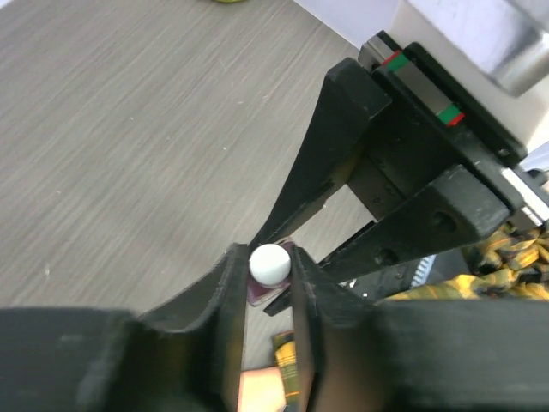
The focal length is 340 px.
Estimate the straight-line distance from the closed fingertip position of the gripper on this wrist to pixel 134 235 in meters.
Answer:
0.388

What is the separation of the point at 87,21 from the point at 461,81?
2.116ft

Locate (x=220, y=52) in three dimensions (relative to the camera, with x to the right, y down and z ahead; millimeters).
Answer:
(-99, -282, 609)

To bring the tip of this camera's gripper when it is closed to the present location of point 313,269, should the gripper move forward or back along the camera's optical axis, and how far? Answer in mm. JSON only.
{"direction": "back", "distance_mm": 42}

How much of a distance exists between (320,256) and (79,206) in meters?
0.369

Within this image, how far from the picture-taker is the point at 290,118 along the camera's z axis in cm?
61.1

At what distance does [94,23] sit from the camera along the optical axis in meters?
0.557

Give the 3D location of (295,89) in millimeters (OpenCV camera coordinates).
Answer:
(38, -222, 633)

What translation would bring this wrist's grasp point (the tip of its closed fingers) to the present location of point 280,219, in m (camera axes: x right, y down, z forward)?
(0.006, -0.013, 0.006)

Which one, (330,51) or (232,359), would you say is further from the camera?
(330,51)

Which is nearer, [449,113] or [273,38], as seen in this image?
[449,113]

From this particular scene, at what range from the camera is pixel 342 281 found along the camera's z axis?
0.147 metres

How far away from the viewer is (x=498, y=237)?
55.2 centimetres

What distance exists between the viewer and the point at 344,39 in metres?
0.705

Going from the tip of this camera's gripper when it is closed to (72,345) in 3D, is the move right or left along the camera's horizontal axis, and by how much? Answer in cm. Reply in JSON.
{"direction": "left", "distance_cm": 1.6}

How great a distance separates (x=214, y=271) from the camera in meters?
0.103

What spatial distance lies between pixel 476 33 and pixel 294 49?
63.5 cm

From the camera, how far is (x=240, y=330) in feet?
0.370

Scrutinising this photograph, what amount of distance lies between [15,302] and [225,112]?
0.405 meters

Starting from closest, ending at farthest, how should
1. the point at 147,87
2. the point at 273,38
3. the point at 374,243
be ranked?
the point at 374,243 → the point at 147,87 → the point at 273,38

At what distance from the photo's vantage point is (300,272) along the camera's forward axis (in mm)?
105

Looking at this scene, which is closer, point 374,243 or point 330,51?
point 374,243

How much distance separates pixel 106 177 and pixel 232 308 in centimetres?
47.1

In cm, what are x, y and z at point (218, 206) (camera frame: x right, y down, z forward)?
(-8.9, -0.2, 52.8)

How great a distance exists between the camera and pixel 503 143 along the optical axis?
99mm

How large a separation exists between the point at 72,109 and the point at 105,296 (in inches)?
11.26

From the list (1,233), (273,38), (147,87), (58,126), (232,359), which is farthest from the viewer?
(273,38)
